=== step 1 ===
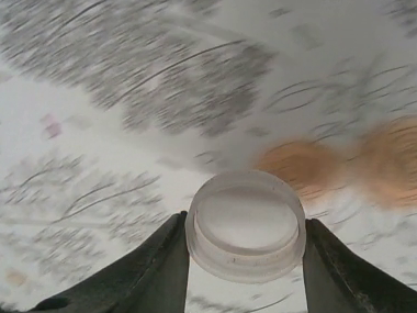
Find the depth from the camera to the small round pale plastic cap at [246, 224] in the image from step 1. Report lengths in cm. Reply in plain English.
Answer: 15.1 centimetres.
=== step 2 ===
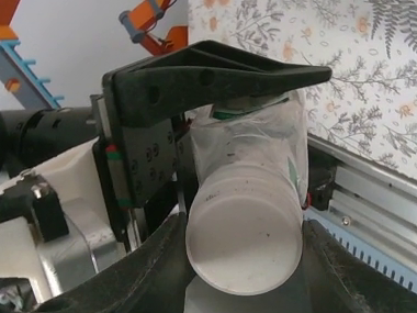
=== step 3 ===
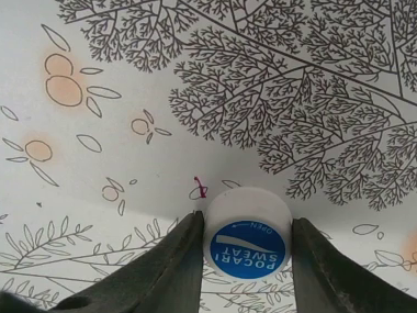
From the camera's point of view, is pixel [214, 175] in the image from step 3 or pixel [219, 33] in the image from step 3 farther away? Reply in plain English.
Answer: Looks like pixel [214, 175] in the image from step 3.
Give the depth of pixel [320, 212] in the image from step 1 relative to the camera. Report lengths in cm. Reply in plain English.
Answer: Around 16.6 centimetres.
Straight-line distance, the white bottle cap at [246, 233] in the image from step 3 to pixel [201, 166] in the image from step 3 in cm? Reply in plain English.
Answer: 2.6 centimetres
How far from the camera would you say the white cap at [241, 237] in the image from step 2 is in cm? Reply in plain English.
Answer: The white cap at [241, 237] in the image from step 2 sits about 14.2 centimetres away.
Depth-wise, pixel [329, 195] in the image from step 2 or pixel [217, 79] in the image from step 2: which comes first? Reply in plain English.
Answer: Pixel [217, 79] in the image from step 2 is closer.
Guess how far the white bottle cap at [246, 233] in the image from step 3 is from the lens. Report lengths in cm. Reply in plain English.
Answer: Approximately 13.6 centimetres.
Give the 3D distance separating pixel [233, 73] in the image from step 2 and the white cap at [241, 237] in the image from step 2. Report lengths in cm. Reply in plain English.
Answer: About 9.4 centimetres apart.
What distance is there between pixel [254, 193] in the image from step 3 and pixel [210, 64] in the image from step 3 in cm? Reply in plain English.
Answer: About 4.5 centimetres, straight-line.
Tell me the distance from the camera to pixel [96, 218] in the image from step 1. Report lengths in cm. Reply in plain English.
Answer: Estimated at 19.1 centimetres.
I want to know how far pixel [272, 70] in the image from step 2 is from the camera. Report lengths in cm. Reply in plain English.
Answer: It's roughly 23.1 centimetres from the lens.
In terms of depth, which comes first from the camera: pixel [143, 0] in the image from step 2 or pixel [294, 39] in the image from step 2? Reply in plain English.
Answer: Pixel [294, 39] in the image from step 2 is the nearer one.
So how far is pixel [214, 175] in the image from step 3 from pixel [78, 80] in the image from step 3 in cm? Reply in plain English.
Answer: Roughly 5.1 centimetres in a straight line.
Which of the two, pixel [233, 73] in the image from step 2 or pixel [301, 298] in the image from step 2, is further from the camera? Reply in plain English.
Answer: I'd go with pixel [301, 298] in the image from step 2.
